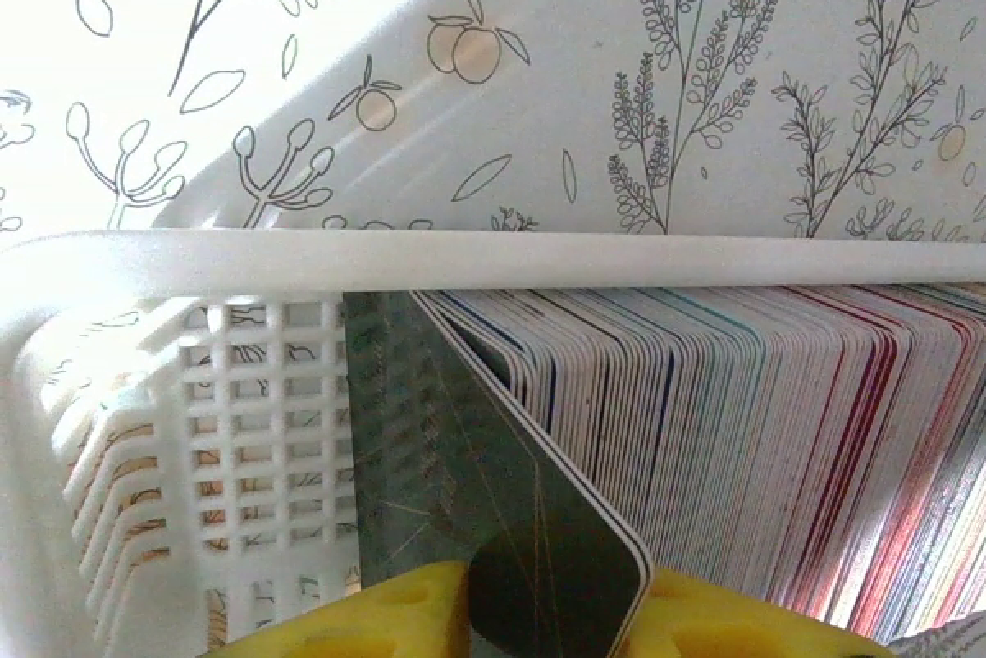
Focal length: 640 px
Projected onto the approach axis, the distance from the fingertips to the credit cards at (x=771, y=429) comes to 1.5 centimetres.
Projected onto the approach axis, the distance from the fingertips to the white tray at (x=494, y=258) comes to 1.4 centimetres.
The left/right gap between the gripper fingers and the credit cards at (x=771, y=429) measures 3.6 centimetres right.
